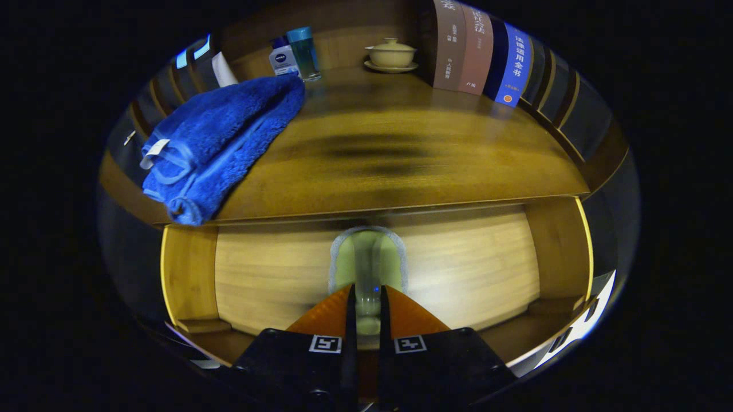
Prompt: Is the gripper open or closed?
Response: The gripper appears to be nearly closed, with its jaws close together.

Prompt: Camera distance of the countertop @ (401,166)? I need it in millimetres.
Response: 123 millimeters

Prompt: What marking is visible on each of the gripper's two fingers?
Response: A black-and-white square marker

Prompt: How far is the surface at (423,113) to the countertop @ (401,166)? I need it in millimetres.
Response: 84 millimeters

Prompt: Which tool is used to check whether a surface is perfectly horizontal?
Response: A spirit level

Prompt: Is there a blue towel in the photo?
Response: Yes, there is.

Prompt: Along the viewing direction, how far away is the surface at (441,328)? I need it in millimetres.
Response: 72 millimeters

Prompt: Who's closer to the camera, the surface at (384,212) or the surface at (423,113)?
Response: the surface at (384,212)

